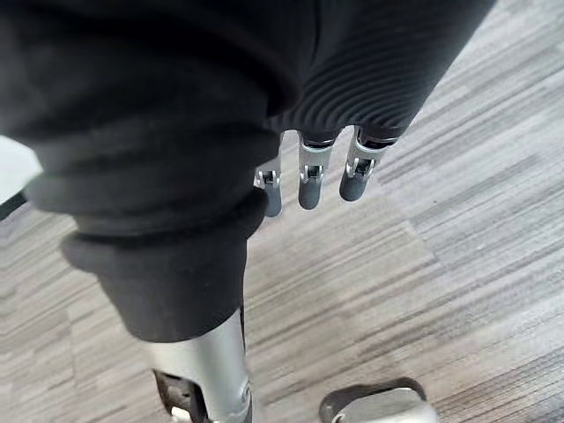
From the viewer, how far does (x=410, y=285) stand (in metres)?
0.485

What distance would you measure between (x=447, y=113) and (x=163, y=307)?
2.215ft

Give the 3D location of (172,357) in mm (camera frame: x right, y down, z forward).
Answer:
(-31, 40, 79)

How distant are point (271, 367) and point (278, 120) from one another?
1.721ft

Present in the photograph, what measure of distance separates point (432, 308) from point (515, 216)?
0.735 ft

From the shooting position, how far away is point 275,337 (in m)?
0.522

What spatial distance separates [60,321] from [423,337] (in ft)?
2.803

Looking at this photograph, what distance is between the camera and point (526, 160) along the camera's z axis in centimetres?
49.1

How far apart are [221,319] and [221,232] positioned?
0.106 feet

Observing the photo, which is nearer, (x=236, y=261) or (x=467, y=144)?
(x=236, y=261)

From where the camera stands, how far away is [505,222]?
473 mm

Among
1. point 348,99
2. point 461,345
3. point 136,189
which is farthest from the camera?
point 461,345

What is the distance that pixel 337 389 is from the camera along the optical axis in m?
0.469

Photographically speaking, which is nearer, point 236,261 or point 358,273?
point 236,261

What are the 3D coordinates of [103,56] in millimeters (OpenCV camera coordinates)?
(-25, -24, 38)

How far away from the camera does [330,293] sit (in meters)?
0.518

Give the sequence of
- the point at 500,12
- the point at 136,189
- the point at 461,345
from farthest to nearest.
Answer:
the point at 500,12 > the point at 461,345 > the point at 136,189

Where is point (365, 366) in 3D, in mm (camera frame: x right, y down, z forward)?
(157, 251, 468)

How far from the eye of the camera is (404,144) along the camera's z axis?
0.563 m

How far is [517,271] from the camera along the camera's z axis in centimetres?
44.6

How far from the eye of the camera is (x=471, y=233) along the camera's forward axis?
0.482m

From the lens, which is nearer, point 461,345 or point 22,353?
point 461,345
